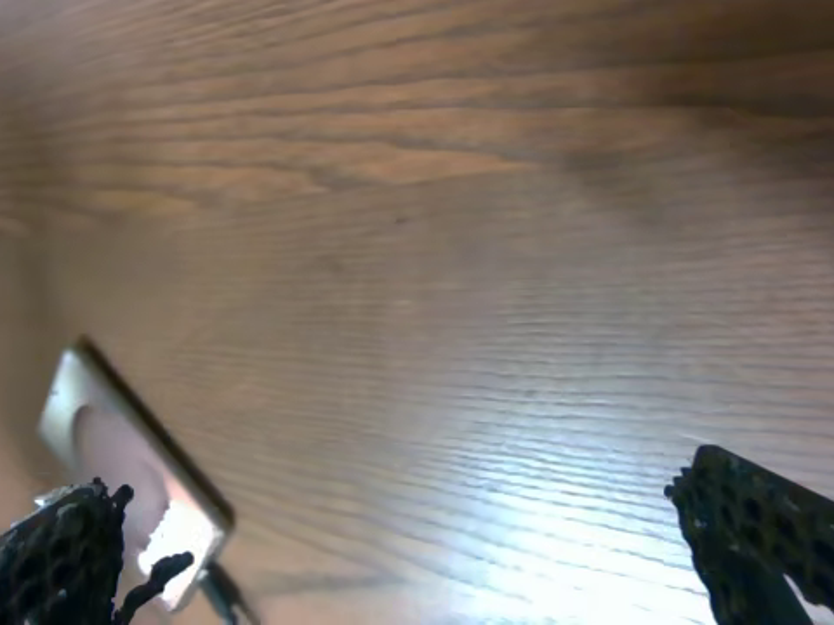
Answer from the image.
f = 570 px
the phone at <117, 441> distance along gripper axis:
8.0 inches
the phone at <117, 441> left/right of gripper:
left
